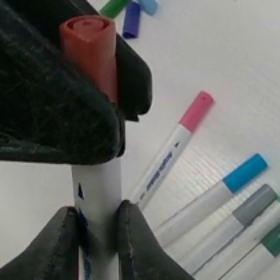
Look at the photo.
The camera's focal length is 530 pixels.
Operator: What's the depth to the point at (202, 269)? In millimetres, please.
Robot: 341 millimetres
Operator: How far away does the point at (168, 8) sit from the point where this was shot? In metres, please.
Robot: 0.429 metres
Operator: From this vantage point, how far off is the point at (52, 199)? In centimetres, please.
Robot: 40.9 centimetres
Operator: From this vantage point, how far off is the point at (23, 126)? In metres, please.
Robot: 0.109 metres
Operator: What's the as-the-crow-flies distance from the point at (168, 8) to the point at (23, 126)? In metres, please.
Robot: 0.339 metres
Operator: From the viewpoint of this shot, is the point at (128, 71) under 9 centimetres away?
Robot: no
